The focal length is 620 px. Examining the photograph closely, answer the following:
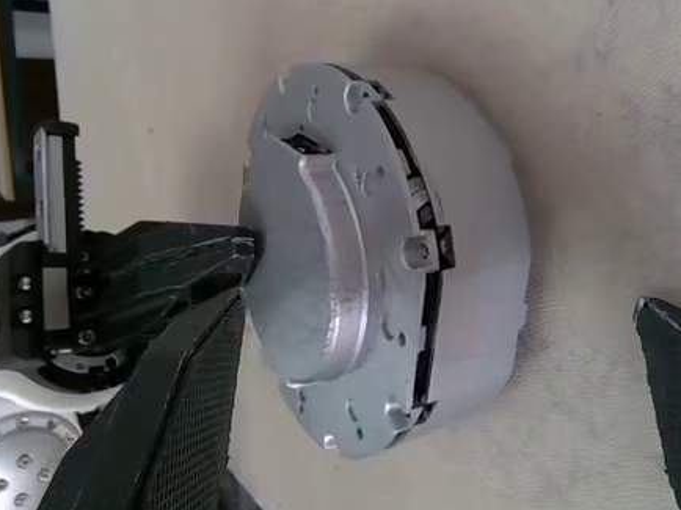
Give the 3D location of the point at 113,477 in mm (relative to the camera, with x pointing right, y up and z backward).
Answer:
(-22, -22, -62)

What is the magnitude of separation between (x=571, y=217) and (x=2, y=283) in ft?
0.505

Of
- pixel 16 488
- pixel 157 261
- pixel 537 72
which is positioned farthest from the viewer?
pixel 16 488

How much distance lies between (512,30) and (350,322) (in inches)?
2.52

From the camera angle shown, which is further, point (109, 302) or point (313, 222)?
point (109, 302)

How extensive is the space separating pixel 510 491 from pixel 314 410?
0.152ft

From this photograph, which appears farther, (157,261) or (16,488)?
(16,488)

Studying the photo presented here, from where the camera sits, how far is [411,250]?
4.02 inches

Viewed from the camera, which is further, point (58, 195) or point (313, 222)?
point (58, 195)

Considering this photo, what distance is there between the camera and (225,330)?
0.088 m

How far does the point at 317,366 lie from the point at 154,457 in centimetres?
6.2

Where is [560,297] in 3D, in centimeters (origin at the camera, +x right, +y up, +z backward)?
(4.2, -0.8, -11.6)

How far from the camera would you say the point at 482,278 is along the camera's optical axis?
0.350ft

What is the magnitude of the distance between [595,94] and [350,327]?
2.37 inches

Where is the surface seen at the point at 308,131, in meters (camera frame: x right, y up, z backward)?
(-0.007, 0.026, -0.126)

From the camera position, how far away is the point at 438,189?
104 mm

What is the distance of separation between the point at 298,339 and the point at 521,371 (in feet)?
0.153

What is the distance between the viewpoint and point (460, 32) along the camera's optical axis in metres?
0.127

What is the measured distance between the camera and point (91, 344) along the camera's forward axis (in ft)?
0.592

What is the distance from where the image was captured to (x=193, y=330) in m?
0.083

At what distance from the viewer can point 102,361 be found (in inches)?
7.61

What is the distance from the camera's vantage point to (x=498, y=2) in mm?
117

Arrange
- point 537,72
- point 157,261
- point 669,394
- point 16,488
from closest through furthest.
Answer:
1. point 669,394
2. point 537,72
3. point 157,261
4. point 16,488
